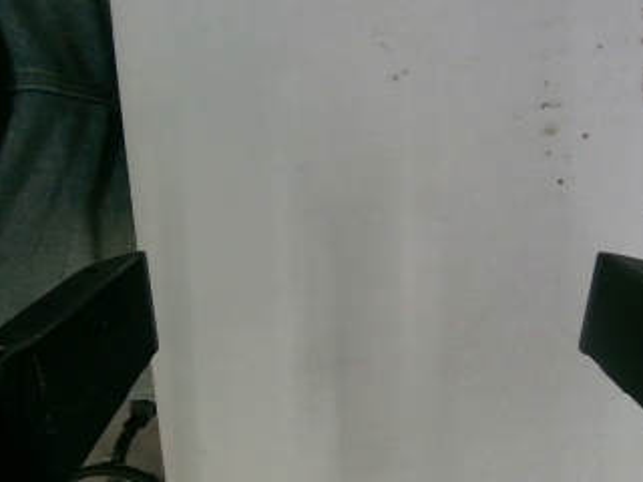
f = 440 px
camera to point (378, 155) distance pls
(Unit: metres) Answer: Around 0.187 metres.
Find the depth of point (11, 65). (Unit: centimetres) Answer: That's 28.6 centimetres.
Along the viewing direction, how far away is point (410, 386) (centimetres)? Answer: I'd say 19.3 centimetres.
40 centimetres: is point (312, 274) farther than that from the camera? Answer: No
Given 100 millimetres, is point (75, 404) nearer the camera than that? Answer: Yes
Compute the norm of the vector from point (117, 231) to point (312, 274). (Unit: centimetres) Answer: ~16.4 centimetres
